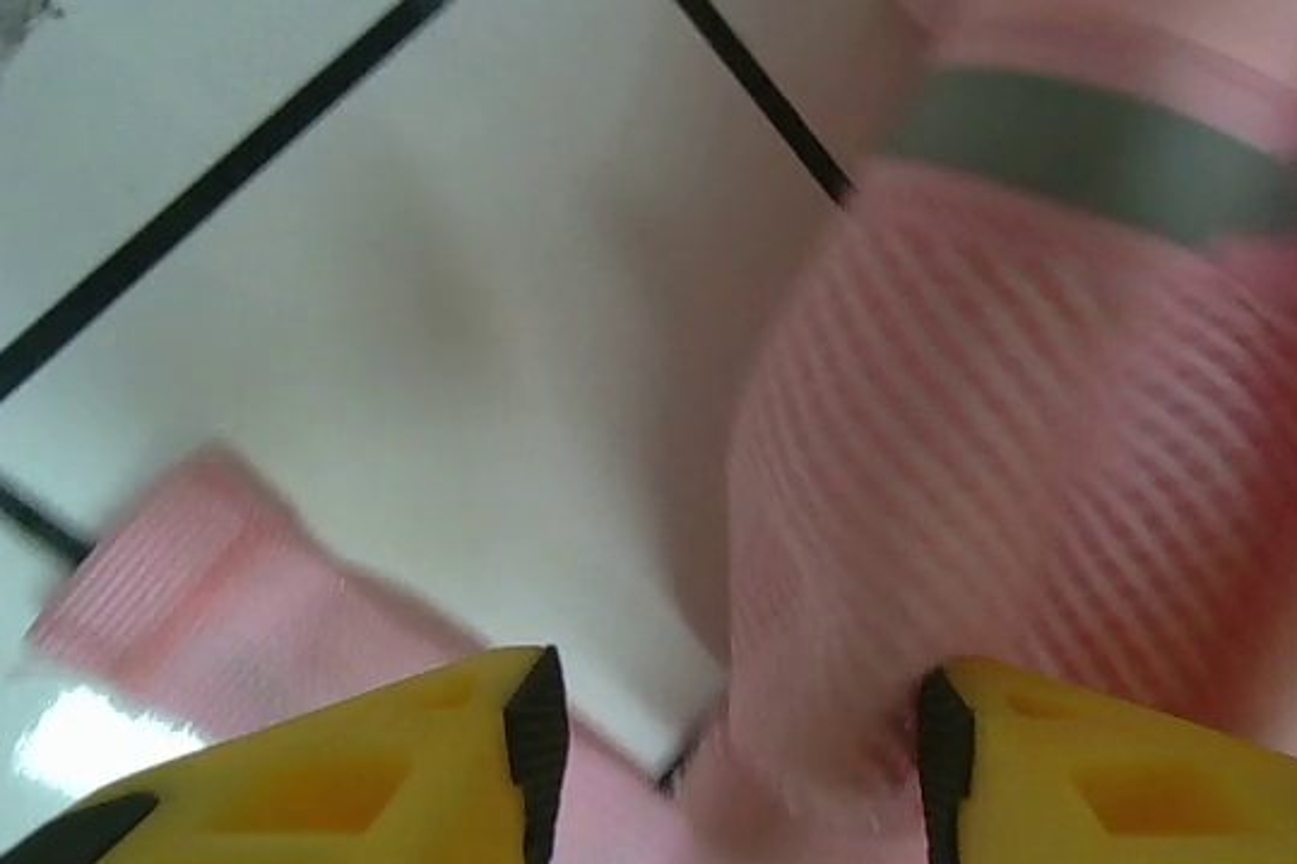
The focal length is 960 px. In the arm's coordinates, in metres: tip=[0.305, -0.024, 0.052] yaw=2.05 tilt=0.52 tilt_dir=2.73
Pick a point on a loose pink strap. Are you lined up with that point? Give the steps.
Loose pink strap: pixel (203, 588)
Going straight down, the gripper lands at: (613, 558)
Error right in the picture ≈ -0.051 m
Error up in the picture ≈ 0.003 m
Picture right, in the arm's axes = (cos(yaw), sin(yaw)) = (cos(2.05), sin(2.05)) = (-0.461, 0.887)
Picture up, in the arm's axes = (-sin(yaw), cos(yaw)) = (-0.887, -0.461)
Move = error right * picture right + error up * picture up = -0.051 * (-0.461, 0.887) + 0.003 * (-0.887, -0.461) = (0.021, -0.047) m
Goal = tip + move = (0.305, -0.024) + (0.021, -0.047) = (0.326, -0.071) m
Distance to move = sqrt(0.021^2 + (-0.047)^2) = 0.051 m
Lined up (within 0.02 m)? 0.051 >= 0.02, so no
